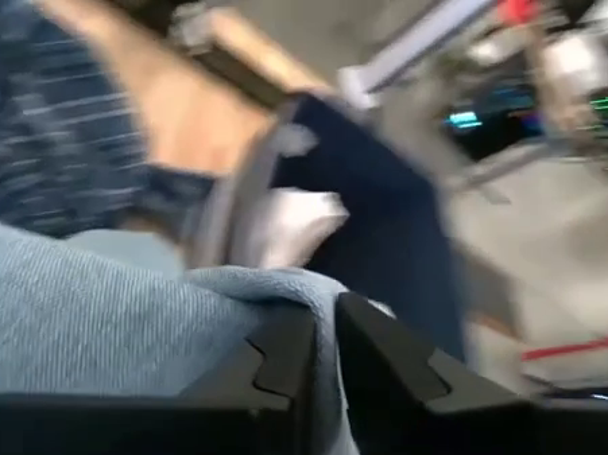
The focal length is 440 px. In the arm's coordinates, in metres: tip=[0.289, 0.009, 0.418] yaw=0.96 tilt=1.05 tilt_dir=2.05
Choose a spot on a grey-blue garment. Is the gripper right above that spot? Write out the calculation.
Grey-blue garment: at (302, 290)
Going straight down, the gripper lands at: (4, 442)
Offset right in the image ~ -0.014 m (measured in the arm's xy plane; from this camera angle, the point appears right of the landing spot)
Offset up in the image ~ 0.001 m
Image right, in the arm's axes = (cos(yaw), sin(yaw)) = (cos(0.96), sin(0.96)) = (0.574, 0.819)
Image up, in the arm's axes = (-sin(yaw), cos(yaw)) = (-0.819, 0.574)
Move = offset right * image right + offset up * image up = -0.014 * (0.574, 0.819) + 0.001 * (-0.819, 0.574) = (-0.009, -0.011) m
Target = tip + move = (0.289, 0.009) + (-0.009, -0.011) = (0.280, -0.002) m
Length of the move = sqrt((-0.009)**2 + (-0.011)**2) = 0.014 m
Lined up (within 0.02 m)? 0.014 < 0.02, so yes
